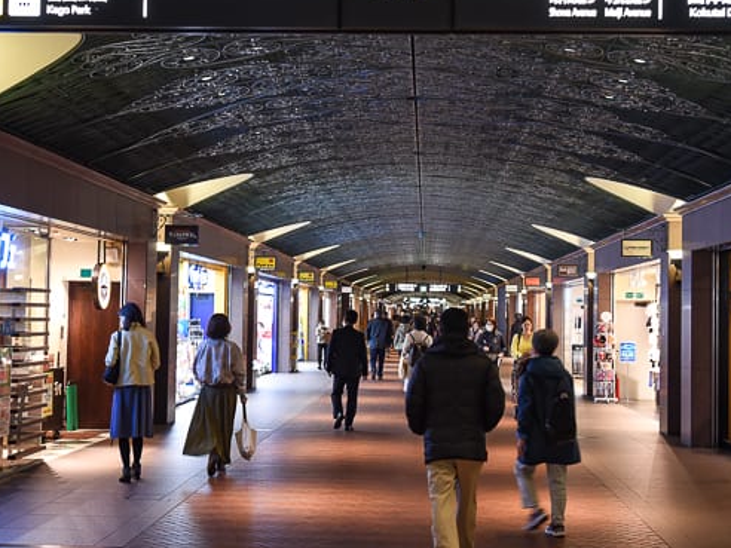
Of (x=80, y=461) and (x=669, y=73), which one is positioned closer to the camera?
(x=669, y=73)

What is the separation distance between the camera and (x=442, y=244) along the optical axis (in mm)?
38330

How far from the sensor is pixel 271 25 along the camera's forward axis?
5600mm

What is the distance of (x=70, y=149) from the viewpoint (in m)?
12.5

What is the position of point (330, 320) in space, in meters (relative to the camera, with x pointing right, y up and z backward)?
(-1.40, -1.85, -46.94)

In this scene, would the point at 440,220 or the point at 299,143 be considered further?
the point at 440,220

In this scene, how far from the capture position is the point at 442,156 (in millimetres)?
18020

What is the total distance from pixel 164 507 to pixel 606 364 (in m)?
15.0

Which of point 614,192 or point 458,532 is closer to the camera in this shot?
point 458,532

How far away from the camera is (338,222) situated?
27.9m

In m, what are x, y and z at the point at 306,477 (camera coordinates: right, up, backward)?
(-0.59, -2.06, -11.86)

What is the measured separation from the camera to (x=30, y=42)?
956 cm

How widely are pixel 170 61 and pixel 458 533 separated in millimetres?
5082

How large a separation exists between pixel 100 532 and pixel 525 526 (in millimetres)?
3270

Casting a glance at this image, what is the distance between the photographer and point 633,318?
965 inches

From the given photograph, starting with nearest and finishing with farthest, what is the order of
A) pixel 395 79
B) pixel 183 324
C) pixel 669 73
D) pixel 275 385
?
pixel 669 73, pixel 395 79, pixel 183 324, pixel 275 385

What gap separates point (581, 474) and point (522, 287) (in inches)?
1058

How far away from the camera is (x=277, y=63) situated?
11081 millimetres

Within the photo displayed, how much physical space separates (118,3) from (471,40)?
5.28 m

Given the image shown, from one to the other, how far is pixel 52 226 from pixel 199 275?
10043mm

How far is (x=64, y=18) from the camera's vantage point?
18.6 feet

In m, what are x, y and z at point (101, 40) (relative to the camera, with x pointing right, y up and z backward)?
(-2.12, 1.87, -9.35)

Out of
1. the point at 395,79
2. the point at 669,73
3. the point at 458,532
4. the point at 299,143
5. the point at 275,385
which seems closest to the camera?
the point at 458,532
